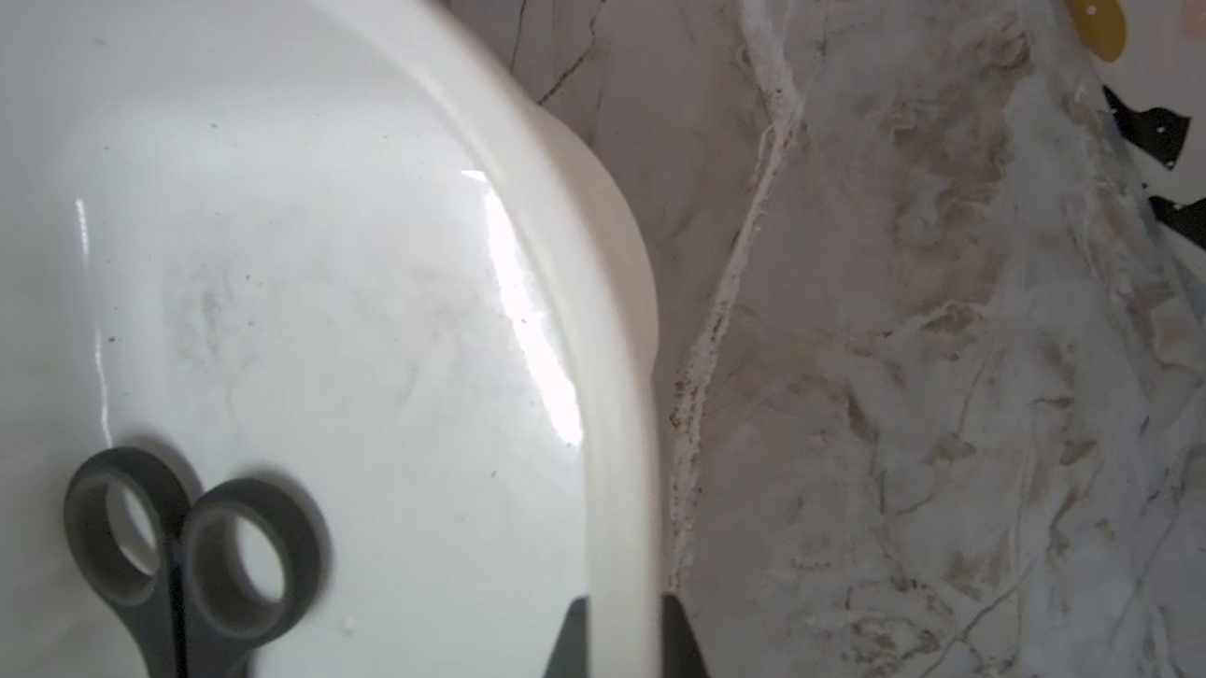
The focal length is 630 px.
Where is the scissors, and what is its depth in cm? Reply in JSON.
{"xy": [195, 616], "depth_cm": 13.7}
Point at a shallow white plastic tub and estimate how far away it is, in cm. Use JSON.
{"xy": [158, 189], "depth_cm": 12.4}
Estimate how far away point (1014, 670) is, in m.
0.27
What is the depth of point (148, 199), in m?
0.12
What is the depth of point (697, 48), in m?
0.22
